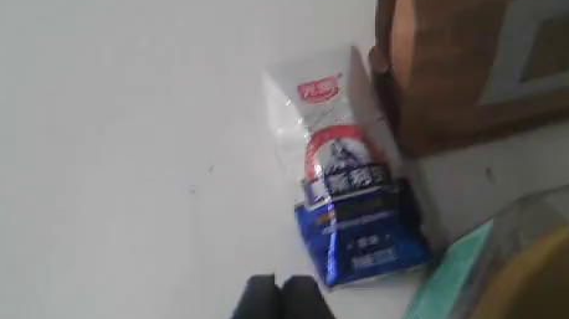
[request] i wonder if the blue-white carton is wider than 1.1 in
(1) Yes (2) No
[reply] (1) Yes
[request] Report the depth value at the pouch.
(1) 8 in (2) 5 in
[reply] (1) 8 in
[request] Depth of the blue-white carton from the viewer?
(1) 4 in (2) 6 in (3) 10 in (4) 2 in
[reply] (3) 10 in
[request] Estimate the actual length of the blue-white carton.
(1) 4 in (2) 7 in (3) 13 in
[reply] (1) 4 in
